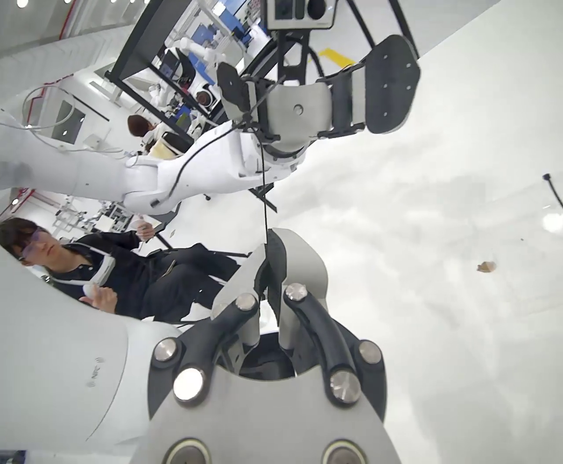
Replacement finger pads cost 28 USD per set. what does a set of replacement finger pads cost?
A set costs 28 USD.
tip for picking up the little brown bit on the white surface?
Pinch it gently with the fingertips.
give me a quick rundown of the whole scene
A wrist view shows a metal gripper in front, with a white robot arm and a second gripper above it. A person in dark clothes and glasses sits at the left, with more people and equipment behind. The right side is mostly a bare white surface with a small brown scrap on it.
What's the depth to the small brown scrap at (x=485, y=266)?
roughly 7.6 in
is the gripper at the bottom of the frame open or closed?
Its jaws look closed, or very nearly so.
